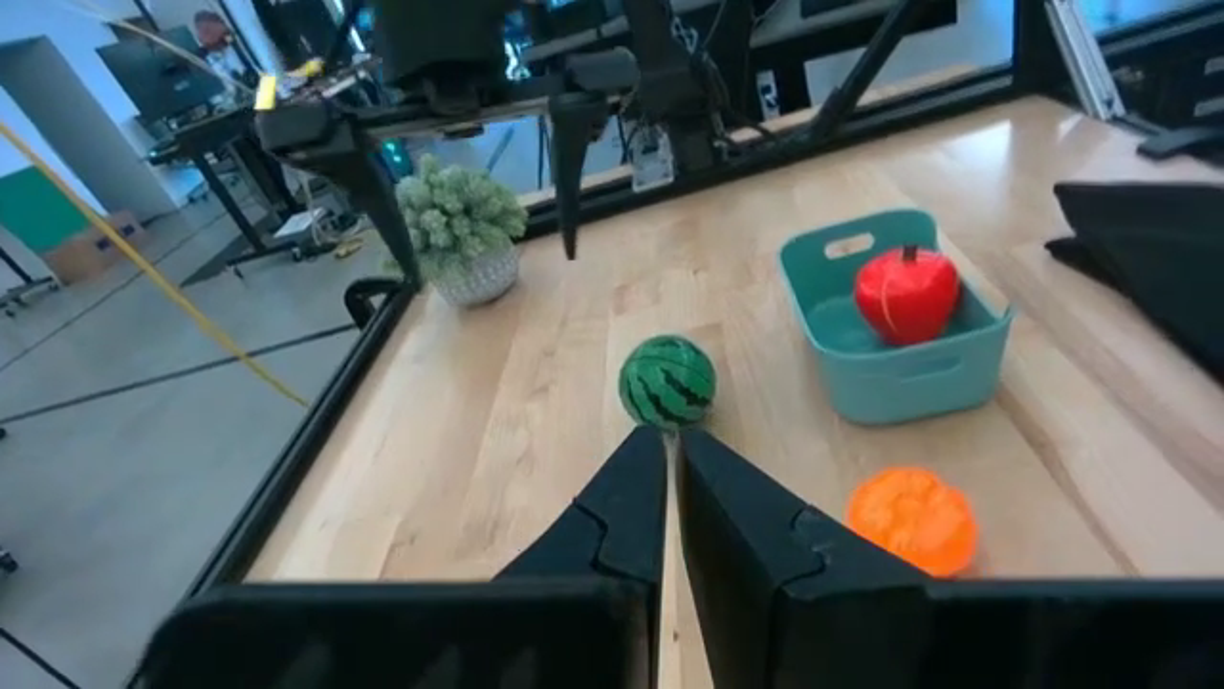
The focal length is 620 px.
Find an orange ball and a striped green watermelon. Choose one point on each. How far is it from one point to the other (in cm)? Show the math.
Orange ball: at (911, 515), depth ≈ 26.1 cm
Striped green watermelon: at (670, 383), depth ≈ 36.4 cm
Gap across the image ≈ 10.6 cm
Depth gap = 36.4 - 26.1 = 10.3 cm
Straight-line distance = sqrt(gap across the image^2 + depth gap^2) = sqrt(10.6^2 + 10.3^2) = 14.8 cm
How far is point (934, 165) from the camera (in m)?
0.592
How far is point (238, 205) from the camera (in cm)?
444.2
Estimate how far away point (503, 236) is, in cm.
61.3
